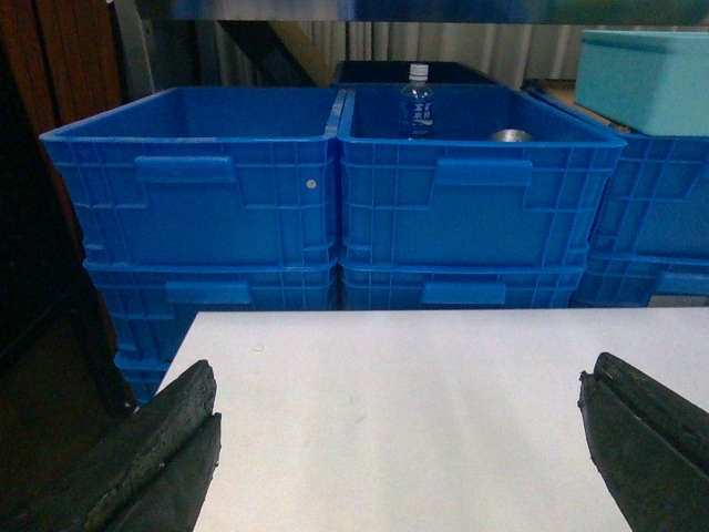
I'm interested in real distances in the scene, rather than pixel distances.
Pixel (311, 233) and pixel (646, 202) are 41.0 centimeters apart.
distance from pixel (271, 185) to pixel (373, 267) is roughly 15.4 centimeters
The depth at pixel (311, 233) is 52.1 centimeters.
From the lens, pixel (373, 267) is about 54.5 centimeters away.
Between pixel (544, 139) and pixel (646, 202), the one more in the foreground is pixel (646, 202).
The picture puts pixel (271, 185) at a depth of 48.6 centimeters.
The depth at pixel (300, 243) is 52.5 centimeters.
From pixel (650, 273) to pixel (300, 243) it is 45.9 centimeters.
